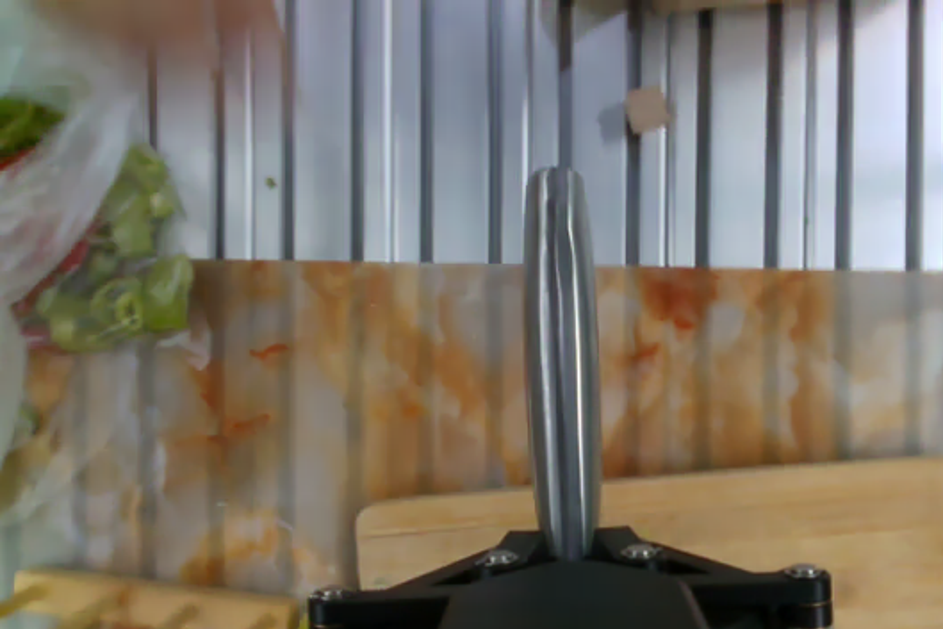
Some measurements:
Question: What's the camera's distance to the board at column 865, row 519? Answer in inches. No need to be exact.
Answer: Roughly 18in.

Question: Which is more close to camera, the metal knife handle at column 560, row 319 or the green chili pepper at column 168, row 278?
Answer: The metal knife handle.

